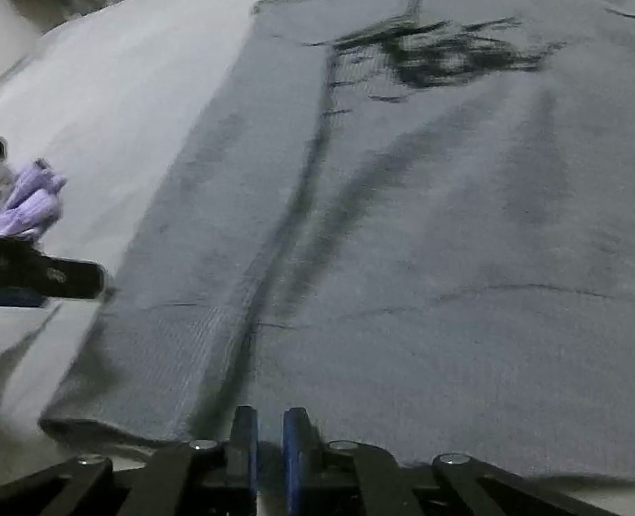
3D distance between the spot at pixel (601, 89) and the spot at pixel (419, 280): 16 cm.
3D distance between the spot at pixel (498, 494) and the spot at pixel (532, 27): 32 cm.
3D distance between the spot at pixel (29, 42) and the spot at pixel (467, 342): 283 cm.
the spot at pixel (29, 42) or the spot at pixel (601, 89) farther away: The spot at pixel (29, 42).
